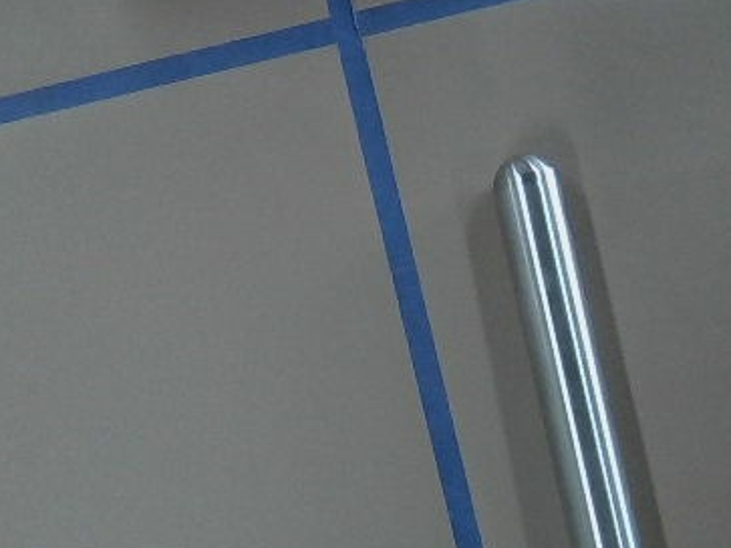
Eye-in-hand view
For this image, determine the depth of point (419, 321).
35.1 cm
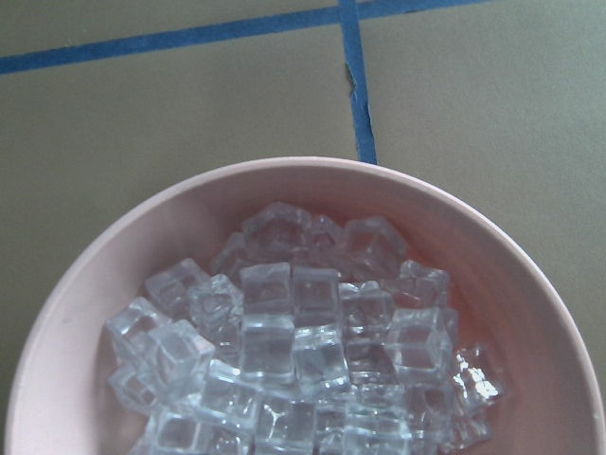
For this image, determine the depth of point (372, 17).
25.0 cm
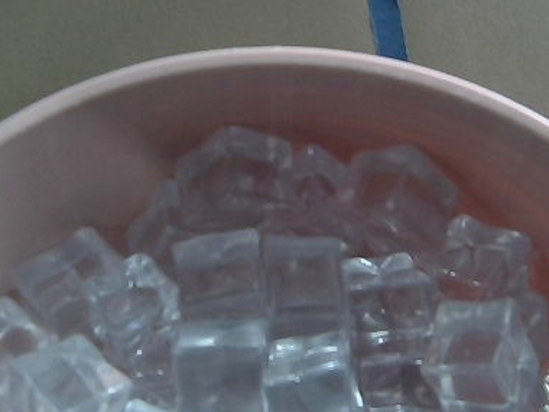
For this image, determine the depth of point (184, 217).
18.2 cm
